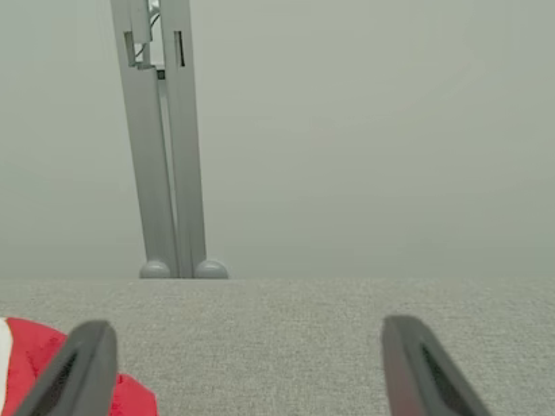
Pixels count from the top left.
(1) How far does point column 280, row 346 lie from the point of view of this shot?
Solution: 39.4 cm
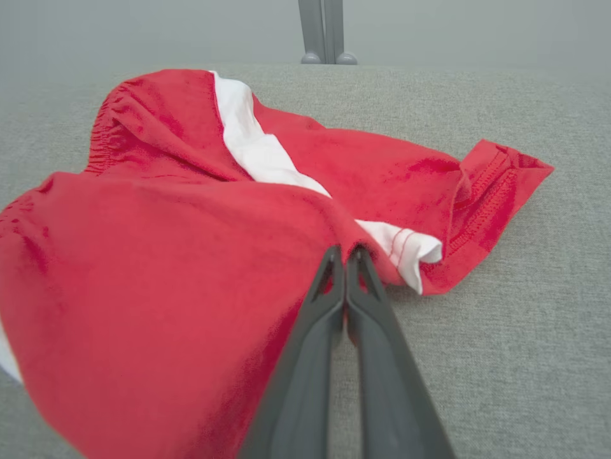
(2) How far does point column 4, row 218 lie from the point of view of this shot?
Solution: 17.7 cm
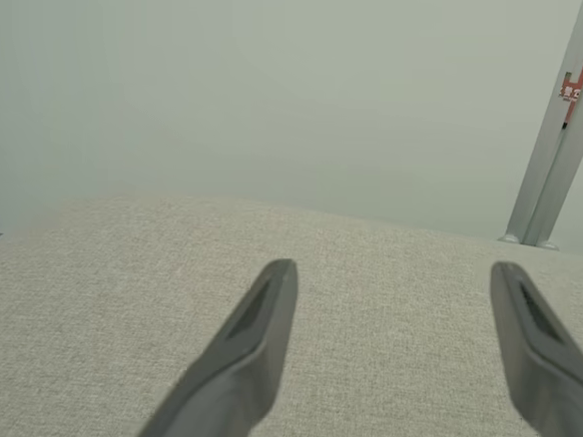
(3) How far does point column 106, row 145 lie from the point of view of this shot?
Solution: 83.0 cm
